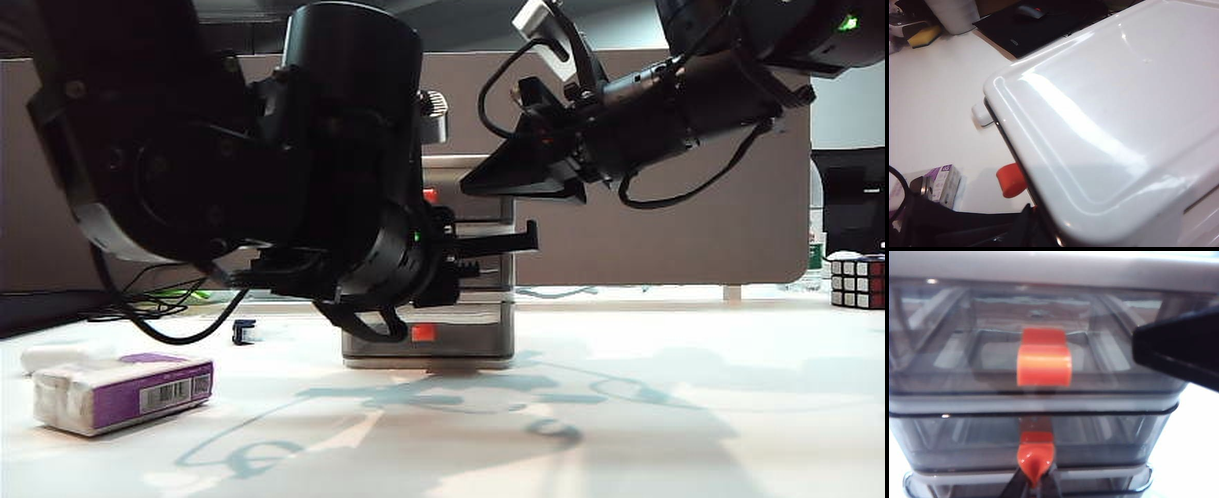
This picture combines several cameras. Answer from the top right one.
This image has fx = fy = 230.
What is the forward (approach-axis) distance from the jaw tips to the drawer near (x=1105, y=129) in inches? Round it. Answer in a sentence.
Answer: To be level with the drawer near (x=1105, y=129), the gripper must still advance 1 inch.
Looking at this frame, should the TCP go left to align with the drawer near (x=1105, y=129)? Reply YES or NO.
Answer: NO
